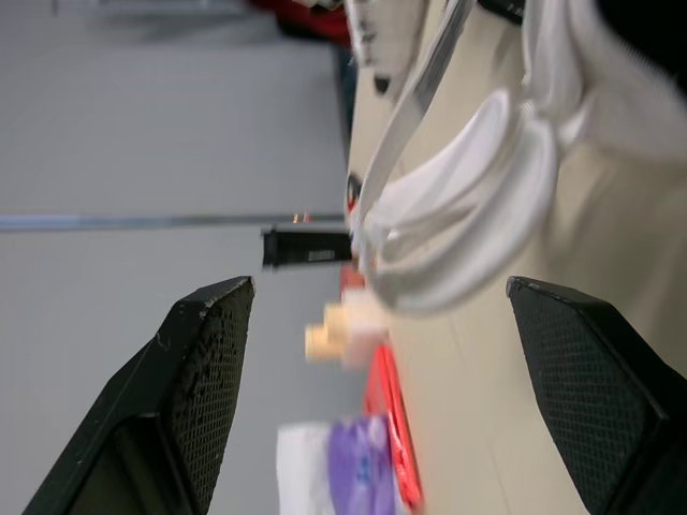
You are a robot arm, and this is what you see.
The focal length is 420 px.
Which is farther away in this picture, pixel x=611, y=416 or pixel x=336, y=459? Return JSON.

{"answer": "pixel x=336, y=459"}

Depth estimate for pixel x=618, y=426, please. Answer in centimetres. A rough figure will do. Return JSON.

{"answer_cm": 6}

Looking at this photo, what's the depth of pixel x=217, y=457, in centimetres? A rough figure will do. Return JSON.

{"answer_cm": 7}

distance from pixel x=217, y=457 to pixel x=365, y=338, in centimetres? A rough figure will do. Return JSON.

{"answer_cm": 55}

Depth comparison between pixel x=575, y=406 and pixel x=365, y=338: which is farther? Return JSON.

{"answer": "pixel x=365, y=338"}

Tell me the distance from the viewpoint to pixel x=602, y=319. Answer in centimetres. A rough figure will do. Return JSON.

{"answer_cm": 7}

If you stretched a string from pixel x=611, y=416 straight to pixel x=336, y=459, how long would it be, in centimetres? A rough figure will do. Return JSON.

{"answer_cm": 52}

